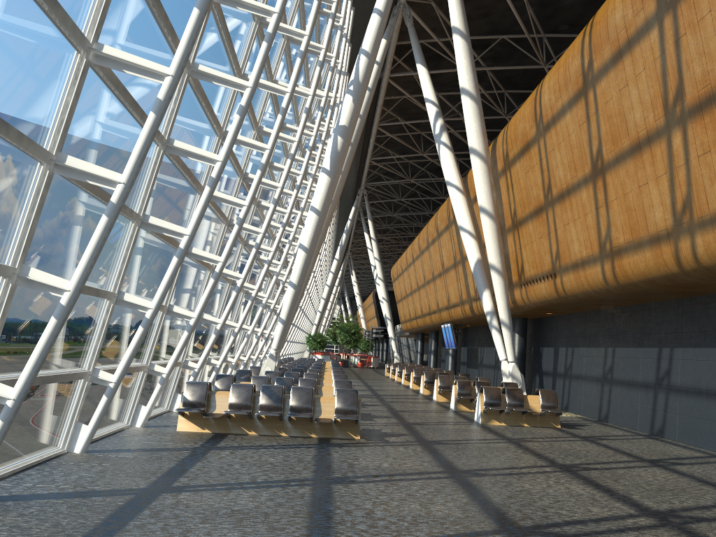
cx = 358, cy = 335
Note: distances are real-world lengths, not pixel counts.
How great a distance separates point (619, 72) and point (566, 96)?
217cm

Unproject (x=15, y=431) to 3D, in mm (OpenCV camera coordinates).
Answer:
(-3846, 1075, 6927)

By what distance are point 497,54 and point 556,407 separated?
81.1ft

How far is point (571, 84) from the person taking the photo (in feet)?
40.9

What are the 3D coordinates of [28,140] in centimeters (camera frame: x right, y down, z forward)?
(-284, -167, 531)

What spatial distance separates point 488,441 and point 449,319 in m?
18.1

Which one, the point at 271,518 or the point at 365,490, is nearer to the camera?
the point at 271,518

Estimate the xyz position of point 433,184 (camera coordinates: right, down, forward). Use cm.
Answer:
(718, -1444, 5889)

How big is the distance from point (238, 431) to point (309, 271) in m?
10.1

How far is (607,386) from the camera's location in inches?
643

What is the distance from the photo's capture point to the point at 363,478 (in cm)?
770

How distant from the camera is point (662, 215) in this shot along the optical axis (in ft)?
33.5

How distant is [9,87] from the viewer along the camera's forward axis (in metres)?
4.96

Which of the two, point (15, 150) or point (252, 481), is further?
point (252, 481)

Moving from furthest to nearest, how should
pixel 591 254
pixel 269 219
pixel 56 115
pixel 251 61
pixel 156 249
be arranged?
pixel 269 219 > pixel 591 254 > pixel 251 61 > pixel 156 249 > pixel 56 115

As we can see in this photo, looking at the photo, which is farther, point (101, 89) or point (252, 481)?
point (252, 481)

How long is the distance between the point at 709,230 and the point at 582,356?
367 inches

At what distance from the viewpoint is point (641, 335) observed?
14678mm

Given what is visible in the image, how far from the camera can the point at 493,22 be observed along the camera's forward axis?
2925 centimetres

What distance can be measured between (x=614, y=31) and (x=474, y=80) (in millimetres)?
7168

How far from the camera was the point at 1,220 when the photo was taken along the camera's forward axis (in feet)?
17.7

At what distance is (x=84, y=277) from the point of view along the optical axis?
579cm

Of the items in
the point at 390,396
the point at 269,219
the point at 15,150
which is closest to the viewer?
the point at 15,150
